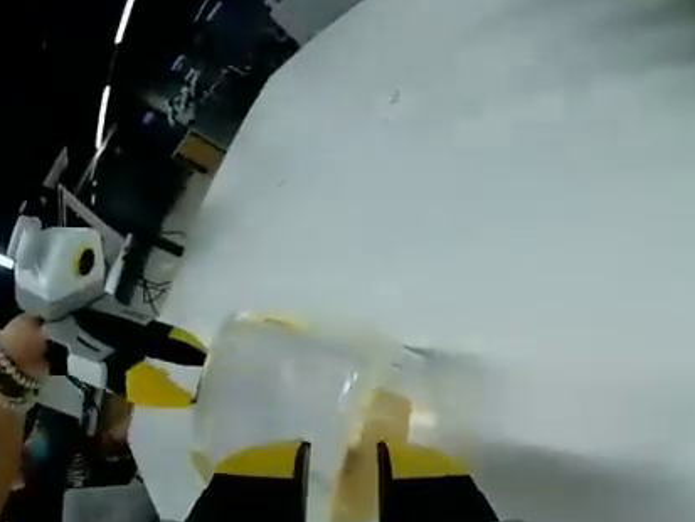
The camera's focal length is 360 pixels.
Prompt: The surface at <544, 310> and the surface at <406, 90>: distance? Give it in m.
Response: Roughly 0.304m

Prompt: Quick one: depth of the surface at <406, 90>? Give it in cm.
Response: Roughly 37.2cm

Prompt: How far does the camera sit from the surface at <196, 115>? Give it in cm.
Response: Roughly 487.4cm

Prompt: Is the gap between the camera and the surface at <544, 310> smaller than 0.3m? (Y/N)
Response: Y

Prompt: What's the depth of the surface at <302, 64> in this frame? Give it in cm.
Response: Roughly 84.3cm

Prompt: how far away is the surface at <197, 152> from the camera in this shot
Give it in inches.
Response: Roughly 192.7in

